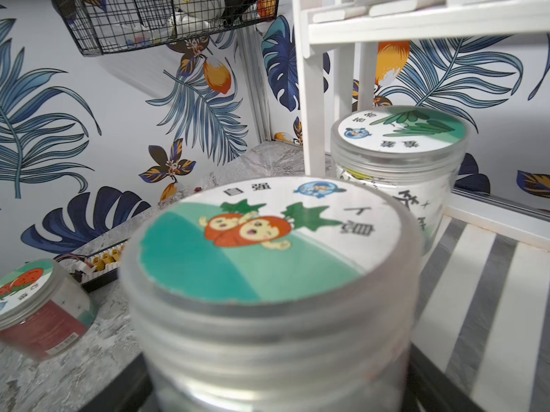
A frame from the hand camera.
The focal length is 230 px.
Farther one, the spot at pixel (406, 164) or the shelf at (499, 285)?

the shelf at (499, 285)

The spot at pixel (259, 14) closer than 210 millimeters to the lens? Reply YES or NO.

NO

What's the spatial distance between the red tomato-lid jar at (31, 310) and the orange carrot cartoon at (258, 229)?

357 millimeters

